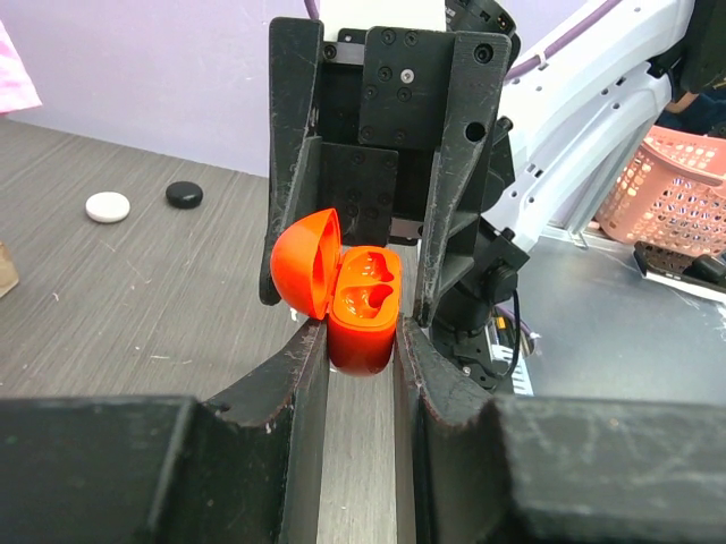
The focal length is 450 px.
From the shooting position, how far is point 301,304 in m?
0.125

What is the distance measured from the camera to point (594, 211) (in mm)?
765

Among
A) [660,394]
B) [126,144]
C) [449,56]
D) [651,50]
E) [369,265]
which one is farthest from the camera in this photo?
[126,144]

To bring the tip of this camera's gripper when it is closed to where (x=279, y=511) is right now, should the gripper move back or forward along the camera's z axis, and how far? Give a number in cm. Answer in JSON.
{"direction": "back", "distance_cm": 8.0}

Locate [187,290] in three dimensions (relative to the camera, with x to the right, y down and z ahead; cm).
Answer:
(-19.9, 1.9, 50.4)

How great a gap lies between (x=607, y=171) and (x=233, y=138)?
0.609 metres

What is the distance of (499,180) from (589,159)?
15.2cm

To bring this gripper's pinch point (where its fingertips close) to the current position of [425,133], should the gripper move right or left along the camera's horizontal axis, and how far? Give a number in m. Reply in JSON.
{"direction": "right", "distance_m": 0.030}

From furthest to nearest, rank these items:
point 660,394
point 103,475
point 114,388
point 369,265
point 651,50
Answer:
point 660,394 → point 114,388 → point 651,50 → point 369,265 → point 103,475

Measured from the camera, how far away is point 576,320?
61.3 cm

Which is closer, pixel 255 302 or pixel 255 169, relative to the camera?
pixel 255 302

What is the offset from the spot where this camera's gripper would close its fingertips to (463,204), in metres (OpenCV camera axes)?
(0.047, -0.048, 0.049)

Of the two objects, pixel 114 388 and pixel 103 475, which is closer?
pixel 103 475

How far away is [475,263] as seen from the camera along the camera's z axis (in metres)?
0.447

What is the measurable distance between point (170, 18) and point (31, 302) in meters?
0.432

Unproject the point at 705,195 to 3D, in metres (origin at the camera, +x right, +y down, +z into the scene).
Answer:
(0.565, -0.129, 0.727)

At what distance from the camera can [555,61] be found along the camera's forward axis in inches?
13.35

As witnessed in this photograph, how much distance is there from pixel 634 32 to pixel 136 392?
0.506 metres

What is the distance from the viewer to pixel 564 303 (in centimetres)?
63.7

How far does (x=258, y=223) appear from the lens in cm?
62.5

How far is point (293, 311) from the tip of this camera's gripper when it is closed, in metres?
0.375

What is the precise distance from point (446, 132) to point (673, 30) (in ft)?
0.976

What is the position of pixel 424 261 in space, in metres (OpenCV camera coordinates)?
(0.021, -0.004, 0.154)

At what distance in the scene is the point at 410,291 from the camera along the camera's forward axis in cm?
58.7

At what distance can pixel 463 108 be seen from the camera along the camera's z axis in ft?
0.575

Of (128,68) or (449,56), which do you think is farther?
(128,68)

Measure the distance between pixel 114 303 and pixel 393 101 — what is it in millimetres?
404
